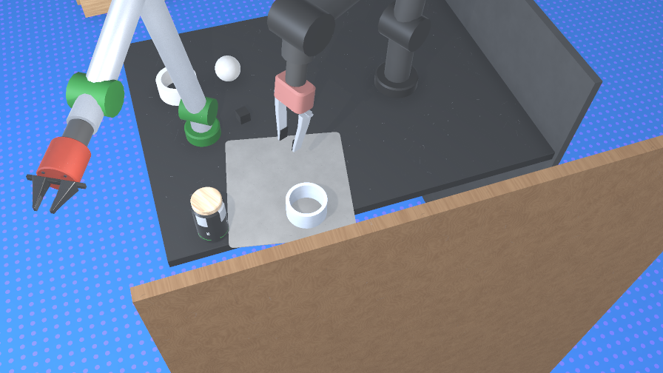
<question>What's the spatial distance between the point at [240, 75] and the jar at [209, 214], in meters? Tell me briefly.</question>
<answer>Around 0.53 m, point to point.</answer>
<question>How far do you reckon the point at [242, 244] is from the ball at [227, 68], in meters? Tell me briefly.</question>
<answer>roughly 0.50 m</answer>
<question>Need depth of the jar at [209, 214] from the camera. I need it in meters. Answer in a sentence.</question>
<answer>It's roughly 1.25 m from the lens.</answer>
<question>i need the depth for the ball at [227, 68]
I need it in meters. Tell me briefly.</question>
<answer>Around 1.57 m.</answer>
